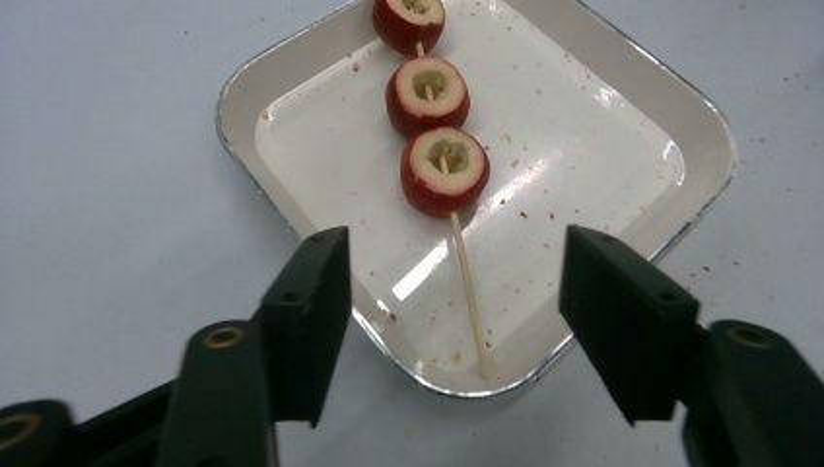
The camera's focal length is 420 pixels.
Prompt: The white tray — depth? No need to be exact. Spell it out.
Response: Seventeen centimetres

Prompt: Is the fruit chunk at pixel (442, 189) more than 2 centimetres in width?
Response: Yep

